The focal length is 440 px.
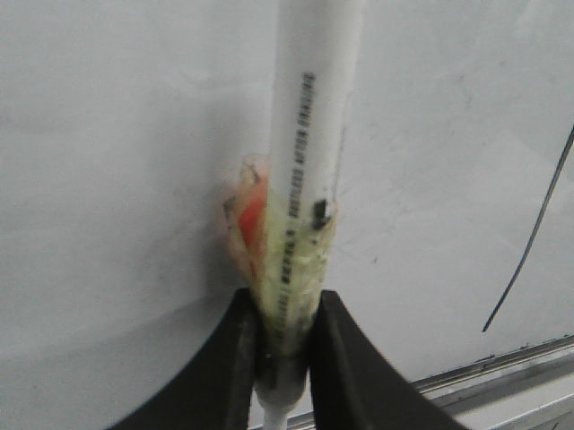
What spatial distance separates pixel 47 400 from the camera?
11.8cm

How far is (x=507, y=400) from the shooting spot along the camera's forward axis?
26.5cm

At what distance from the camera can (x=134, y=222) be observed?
0.339 ft

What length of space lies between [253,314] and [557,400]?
266mm

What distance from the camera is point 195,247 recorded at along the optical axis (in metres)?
0.113

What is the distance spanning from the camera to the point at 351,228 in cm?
13.4

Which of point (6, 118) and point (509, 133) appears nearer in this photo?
point (6, 118)

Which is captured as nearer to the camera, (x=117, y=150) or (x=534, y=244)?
(x=117, y=150)

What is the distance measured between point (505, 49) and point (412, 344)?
11.5cm

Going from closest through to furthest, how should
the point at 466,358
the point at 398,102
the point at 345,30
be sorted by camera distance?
the point at 345,30 → the point at 398,102 → the point at 466,358

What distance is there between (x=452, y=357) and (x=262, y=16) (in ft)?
0.566

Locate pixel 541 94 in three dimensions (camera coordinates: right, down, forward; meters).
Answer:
(0.080, -0.032, 0.141)

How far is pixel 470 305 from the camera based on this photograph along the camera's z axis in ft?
0.605

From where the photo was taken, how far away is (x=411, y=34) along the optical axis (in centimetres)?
11.1

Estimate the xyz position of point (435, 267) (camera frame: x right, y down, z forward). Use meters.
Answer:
(0.054, 0.026, 0.161)

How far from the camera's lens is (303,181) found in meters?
0.085

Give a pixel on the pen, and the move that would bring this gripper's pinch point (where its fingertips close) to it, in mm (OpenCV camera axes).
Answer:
(305, 188), offset (4, -35, -31)

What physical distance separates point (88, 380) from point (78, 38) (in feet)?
0.291
